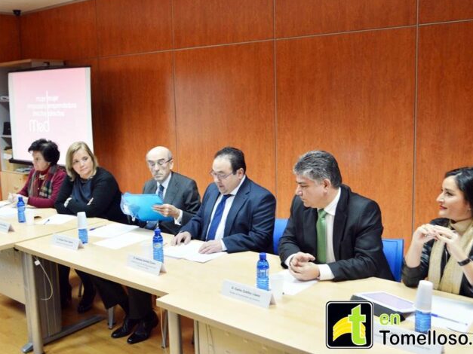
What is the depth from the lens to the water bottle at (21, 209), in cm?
374.9
